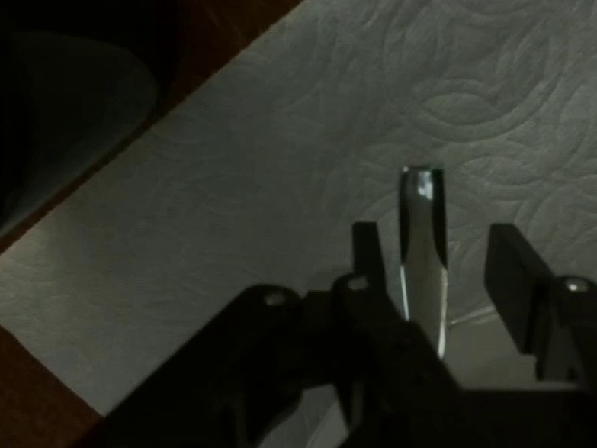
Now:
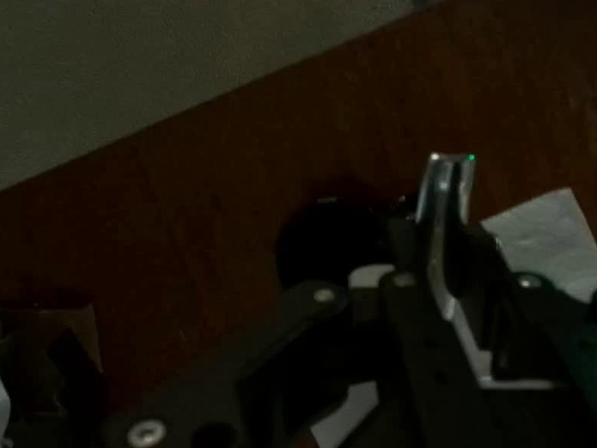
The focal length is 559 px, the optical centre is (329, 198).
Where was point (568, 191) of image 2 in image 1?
out of view
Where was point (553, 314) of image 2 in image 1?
on the gripper
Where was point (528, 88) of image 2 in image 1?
out of view
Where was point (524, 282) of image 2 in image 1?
on the gripper
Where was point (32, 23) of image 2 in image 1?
out of view
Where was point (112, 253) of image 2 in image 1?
out of view
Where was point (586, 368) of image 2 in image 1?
on the gripper
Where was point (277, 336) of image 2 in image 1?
on the gripper
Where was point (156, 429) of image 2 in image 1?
on the gripper
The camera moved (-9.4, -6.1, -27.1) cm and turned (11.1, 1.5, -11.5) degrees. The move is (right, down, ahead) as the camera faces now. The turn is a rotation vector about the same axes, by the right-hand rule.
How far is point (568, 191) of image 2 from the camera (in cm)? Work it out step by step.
Match in image 1: out of view, so can't triangulate
Depth by eye ≈ 43.8 cm
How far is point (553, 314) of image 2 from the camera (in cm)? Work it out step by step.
Match in image 1: it moves with the camera, so can't triangulate
Depth by eye ≈ 11.2 cm
